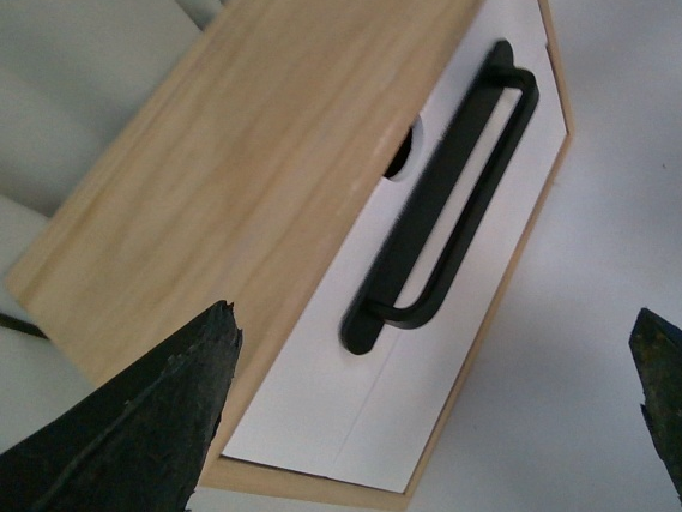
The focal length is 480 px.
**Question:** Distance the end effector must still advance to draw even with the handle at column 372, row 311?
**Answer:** 4.1 in.

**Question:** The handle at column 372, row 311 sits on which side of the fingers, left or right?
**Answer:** Left.

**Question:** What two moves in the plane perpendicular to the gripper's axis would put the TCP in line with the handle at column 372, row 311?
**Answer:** 0.6 in to the left, 3.2 in down.

